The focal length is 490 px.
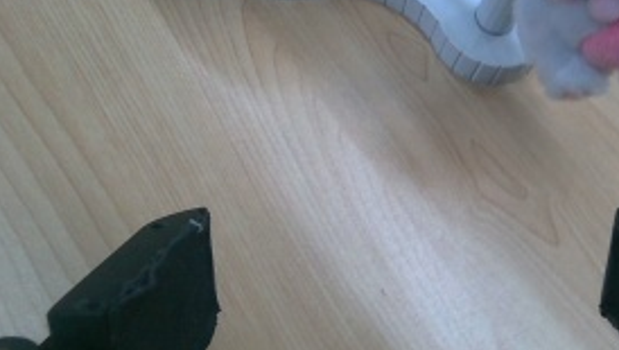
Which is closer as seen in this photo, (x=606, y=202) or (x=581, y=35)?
(x=581, y=35)

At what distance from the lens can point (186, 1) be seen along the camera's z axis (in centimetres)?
25.6

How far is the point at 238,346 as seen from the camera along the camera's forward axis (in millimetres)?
202

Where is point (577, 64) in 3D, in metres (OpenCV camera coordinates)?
(0.088, -0.037, 0.155)

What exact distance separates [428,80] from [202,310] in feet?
0.594

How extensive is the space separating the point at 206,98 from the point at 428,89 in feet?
0.345

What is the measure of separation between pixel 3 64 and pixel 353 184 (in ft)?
0.562

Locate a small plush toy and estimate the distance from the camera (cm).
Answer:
(611, 12), 13.7 cm

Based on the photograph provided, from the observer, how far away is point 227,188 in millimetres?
224

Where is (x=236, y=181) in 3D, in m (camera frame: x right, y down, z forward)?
(-0.032, 0.003, 0.224)

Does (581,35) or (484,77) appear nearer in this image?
(581,35)

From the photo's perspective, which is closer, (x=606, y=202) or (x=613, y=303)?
(x=613, y=303)

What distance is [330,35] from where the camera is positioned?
248 mm

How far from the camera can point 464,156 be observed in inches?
8.86

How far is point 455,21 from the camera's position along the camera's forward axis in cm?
23.4

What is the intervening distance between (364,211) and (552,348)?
3.96 inches

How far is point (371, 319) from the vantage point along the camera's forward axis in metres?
0.203

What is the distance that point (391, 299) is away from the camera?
0.675 ft
